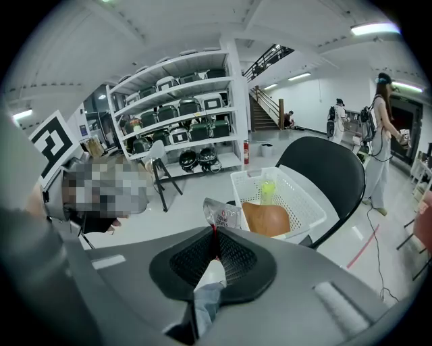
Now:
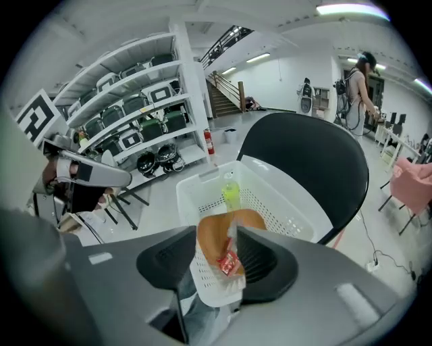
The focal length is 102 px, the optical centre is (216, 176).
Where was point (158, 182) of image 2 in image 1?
[195, 178]
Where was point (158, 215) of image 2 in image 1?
[190, 205]
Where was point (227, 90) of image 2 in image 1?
[268, 106]
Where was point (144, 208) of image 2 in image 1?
[177, 196]
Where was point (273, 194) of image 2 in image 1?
[299, 192]
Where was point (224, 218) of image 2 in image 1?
[258, 209]
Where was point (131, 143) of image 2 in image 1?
[179, 140]
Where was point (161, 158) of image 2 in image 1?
[202, 158]
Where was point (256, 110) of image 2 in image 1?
[294, 129]
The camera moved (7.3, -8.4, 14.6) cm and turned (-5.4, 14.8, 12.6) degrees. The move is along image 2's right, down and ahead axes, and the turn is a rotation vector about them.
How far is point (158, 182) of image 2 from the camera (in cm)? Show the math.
In image 1: (195, 178)
Lens distortion: small
With the camera's turn undone = (195, 178) rotated by (5.4, -14.8, -12.6) degrees = (165, 176)
Parallax in x = 165 - 158 = 7 px, too small to triangulate
Depth by eye: about 145.3 cm
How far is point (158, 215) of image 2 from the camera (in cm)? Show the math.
In image 1: (190, 205)
Lens distortion: too large to triangulate
Depth by eye: about 100.8 cm
